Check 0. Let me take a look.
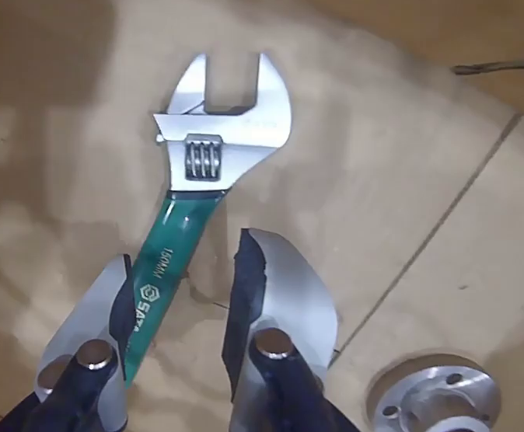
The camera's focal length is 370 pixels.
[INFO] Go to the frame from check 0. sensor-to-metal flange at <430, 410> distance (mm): 159
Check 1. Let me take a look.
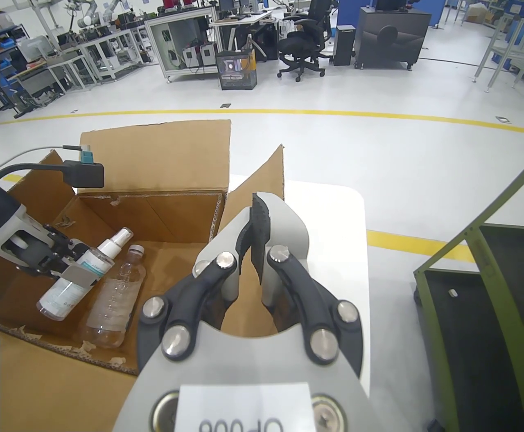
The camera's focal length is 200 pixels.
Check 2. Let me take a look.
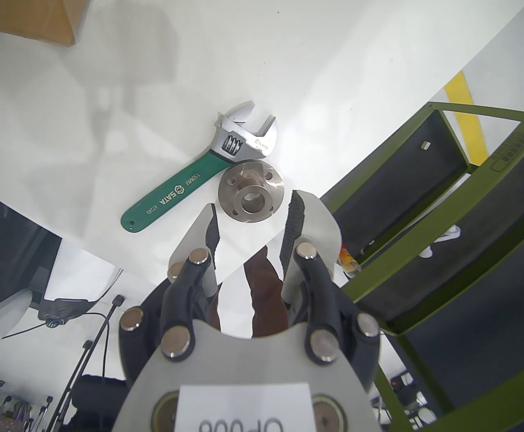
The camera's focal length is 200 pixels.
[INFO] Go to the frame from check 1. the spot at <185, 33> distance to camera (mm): 2812
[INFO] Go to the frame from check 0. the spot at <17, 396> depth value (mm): 155
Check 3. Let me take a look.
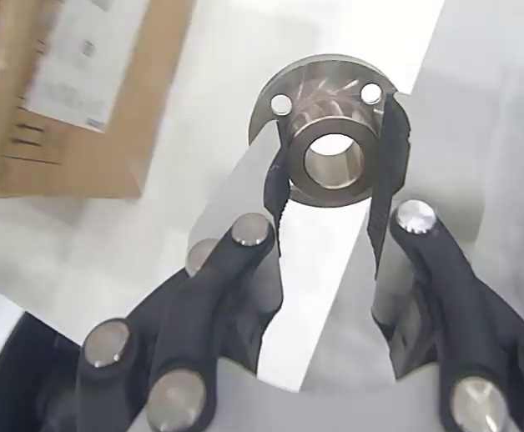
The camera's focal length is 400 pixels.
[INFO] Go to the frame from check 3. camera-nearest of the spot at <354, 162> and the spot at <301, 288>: spot at <354, 162>
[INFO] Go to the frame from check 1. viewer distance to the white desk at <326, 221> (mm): 440
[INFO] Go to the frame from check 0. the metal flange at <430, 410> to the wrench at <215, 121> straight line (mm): 146
